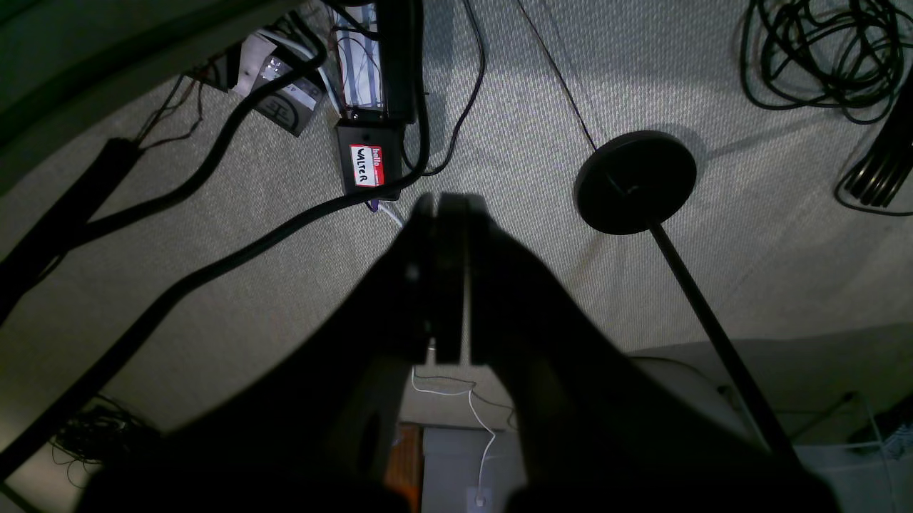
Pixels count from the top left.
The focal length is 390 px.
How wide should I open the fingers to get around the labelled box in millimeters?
roughly 86mm
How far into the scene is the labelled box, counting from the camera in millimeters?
roughly 566mm
